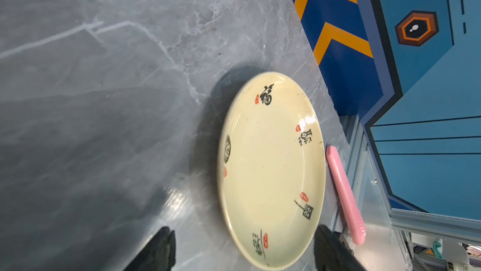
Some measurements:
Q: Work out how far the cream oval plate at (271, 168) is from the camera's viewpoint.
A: Approximately 0.192 meters
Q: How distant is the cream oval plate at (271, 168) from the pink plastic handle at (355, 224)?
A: Approximately 0.191 meters
